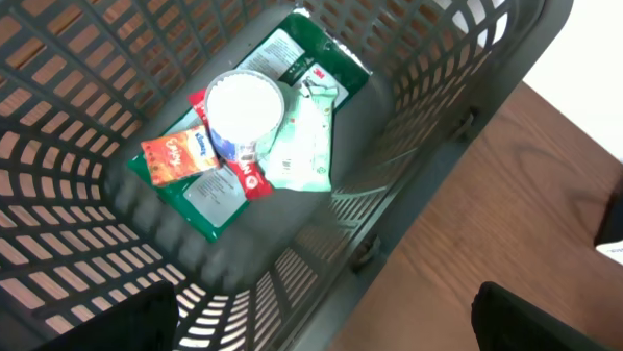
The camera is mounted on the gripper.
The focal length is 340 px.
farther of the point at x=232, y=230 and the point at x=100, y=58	The point at x=232, y=230.
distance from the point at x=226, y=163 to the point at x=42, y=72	198 millimetres.
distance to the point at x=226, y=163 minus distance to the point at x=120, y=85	76 millimetres.
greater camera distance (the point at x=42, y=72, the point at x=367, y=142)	The point at x=367, y=142.
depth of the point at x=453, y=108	231 millimetres.
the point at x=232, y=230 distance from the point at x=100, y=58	227 millimetres.
